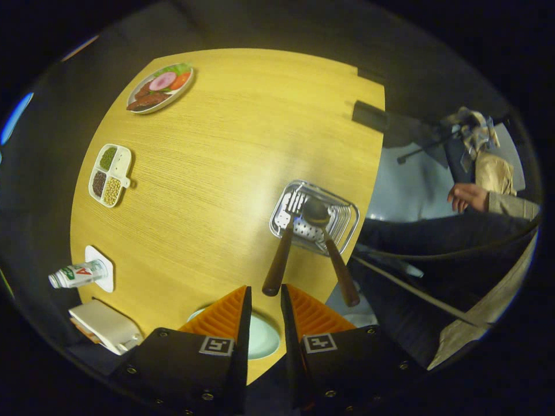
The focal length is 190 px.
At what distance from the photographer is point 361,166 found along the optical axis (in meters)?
0.306

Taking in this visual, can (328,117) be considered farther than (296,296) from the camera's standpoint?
Yes

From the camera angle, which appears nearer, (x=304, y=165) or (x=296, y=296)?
(x=296, y=296)

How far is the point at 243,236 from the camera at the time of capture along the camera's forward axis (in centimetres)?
30.7

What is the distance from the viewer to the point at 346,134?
0.309m

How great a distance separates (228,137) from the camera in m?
0.315

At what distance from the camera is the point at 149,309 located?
0.293m

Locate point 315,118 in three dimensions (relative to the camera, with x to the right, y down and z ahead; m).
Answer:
(0.076, -0.195, 0.313)

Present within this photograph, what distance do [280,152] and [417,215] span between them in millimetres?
1315

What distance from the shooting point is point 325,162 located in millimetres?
308

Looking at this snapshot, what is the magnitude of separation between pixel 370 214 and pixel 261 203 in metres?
1.045

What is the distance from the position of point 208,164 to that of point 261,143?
105 millimetres

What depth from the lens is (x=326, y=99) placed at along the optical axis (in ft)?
1.030

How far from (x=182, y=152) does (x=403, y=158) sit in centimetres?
145.6

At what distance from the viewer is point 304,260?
0.301 m

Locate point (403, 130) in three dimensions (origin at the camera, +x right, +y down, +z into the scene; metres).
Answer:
(1.067, -0.742, 1.143)

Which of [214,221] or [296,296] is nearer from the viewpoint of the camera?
[296,296]
